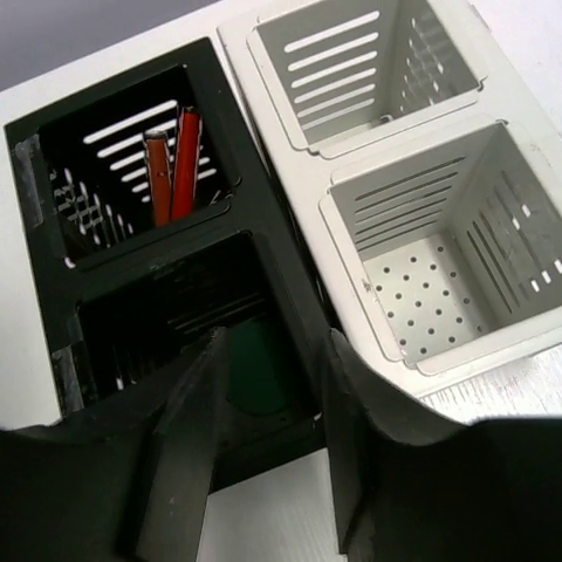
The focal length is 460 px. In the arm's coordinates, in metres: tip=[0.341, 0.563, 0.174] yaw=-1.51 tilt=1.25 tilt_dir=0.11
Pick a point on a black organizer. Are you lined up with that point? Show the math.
Black organizer: at (130, 292)
Where the gripper would land if lowered straight down: (282, 351)
Offset right in the picture ~ -0.063 m
Offset up in the picture ~ 0.027 m
Picture right, in the arm's axes = (cos(yaw), sin(yaw)) = (cos(-1.51), sin(-1.51)) = (0.061, -0.998)
Picture up, in the arm's axes = (-sin(yaw), cos(yaw)) = (0.998, 0.061)
Move = offset right * picture right + offset up * picture up = -0.063 * (0.061, -0.998) + 0.027 * (0.998, 0.061) = (0.023, 0.065) m
Goal = tip + move = (0.341, 0.563) + (0.023, 0.065) = (0.364, 0.628) m
Length of the move = sqrt(0.023**2 + 0.065**2) = 0.069 m
Lined up (within 0.02 m)? 0.069 >= 0.02, so no
